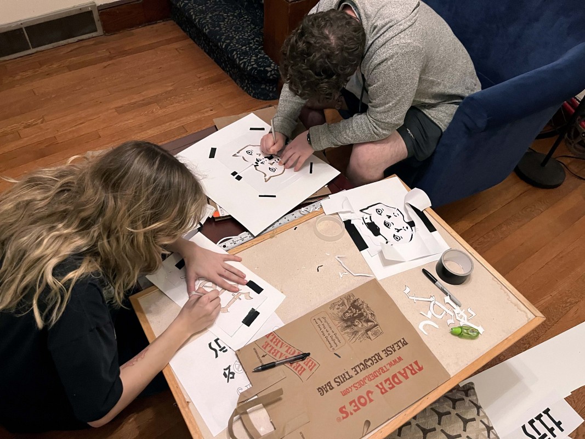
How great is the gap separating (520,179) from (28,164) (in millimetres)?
2316

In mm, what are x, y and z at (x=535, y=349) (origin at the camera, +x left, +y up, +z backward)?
(-859, -458, -1490)

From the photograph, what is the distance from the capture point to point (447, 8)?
5.43 ft

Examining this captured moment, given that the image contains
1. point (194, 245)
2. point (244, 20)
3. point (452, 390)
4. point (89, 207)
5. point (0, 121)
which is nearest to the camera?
point (89, 207)

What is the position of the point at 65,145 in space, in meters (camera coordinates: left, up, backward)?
(1.07, 0.35, -1.99)

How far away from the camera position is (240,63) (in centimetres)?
221

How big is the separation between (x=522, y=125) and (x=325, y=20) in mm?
804

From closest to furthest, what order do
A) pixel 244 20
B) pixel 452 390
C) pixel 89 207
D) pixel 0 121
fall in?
1. pixel 89 207
2. pixel 452 390
3. pixel 0 121
4. pixel 244 20

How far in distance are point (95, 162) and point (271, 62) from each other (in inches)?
61.2

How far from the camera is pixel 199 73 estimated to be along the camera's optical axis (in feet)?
7.93

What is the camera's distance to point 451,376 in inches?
35.7

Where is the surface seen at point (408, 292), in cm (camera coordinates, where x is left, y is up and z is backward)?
(-28, -18, -103)

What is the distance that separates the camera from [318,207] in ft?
4.13

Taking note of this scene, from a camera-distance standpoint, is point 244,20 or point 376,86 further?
point 244,20

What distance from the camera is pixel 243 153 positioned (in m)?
1.42

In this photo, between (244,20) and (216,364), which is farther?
(244,20)

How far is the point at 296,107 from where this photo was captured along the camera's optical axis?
1.48m

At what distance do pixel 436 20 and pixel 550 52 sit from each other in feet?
1.40

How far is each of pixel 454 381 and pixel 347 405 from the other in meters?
0.24

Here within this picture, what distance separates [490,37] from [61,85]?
210 centimetres

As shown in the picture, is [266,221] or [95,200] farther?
[266,221]

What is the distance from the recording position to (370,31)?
121 cm

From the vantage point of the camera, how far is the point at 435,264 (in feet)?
3.60
